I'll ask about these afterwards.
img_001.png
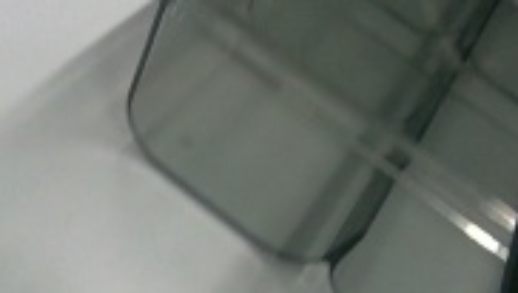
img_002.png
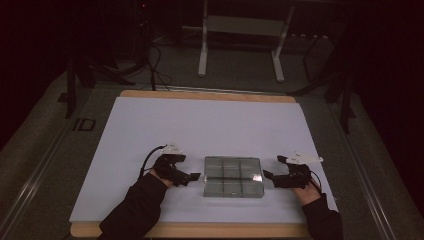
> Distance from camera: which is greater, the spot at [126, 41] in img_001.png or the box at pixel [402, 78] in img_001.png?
The box at pixel [402, 78] in img_001.png.
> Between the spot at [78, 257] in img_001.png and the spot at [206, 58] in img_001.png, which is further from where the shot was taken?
The spot at [206, 58] in img_001.png.
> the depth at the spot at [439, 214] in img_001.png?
186 mm.
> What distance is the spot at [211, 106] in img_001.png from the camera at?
175 mm.
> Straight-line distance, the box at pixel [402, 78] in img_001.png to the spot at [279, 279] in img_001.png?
95 mm.
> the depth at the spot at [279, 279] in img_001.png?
152 mm.
